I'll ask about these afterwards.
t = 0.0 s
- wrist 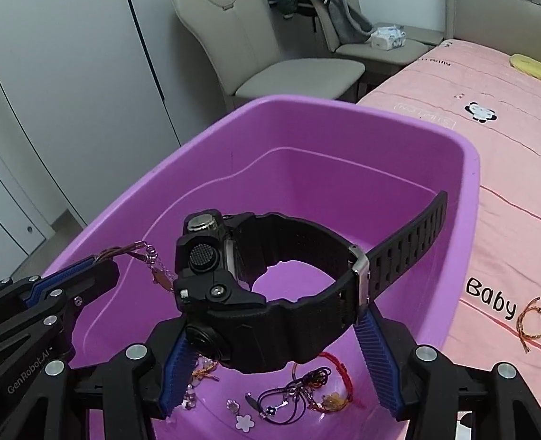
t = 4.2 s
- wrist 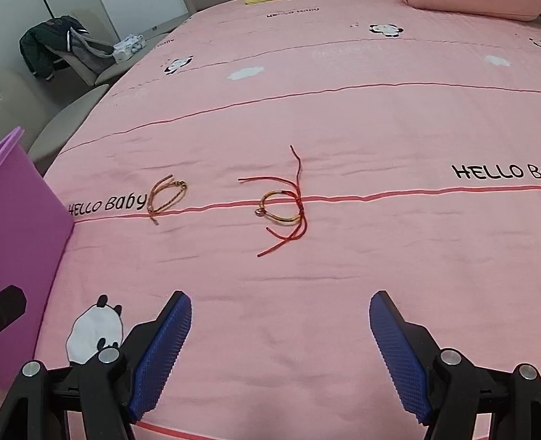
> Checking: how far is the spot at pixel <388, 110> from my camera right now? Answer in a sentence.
The camera is 37.9 cm from the spot at pixel <388, 110>.
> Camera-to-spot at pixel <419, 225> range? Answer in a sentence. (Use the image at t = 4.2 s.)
I'd estimate 25.6 cm.
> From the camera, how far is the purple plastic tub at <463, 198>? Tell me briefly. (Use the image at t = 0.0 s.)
Roughly 16.5 cm.
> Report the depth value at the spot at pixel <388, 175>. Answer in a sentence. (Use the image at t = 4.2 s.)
It's roughly 30.5 cm from the lens.
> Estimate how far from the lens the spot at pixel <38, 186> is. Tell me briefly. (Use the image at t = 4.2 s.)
32.4 cm, roughly.
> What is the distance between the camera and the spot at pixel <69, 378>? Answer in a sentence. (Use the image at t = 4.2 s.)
It's about 6.3 cm away.
